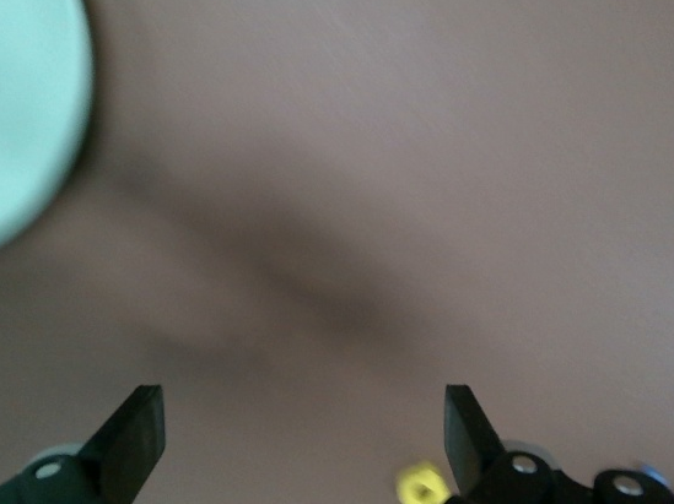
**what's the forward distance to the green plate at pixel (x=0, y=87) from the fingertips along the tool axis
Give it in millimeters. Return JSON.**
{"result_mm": 61}

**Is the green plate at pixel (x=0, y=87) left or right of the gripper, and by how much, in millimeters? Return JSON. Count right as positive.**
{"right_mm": -143}

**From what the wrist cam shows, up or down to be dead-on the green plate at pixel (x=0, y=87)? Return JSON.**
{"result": "up"}

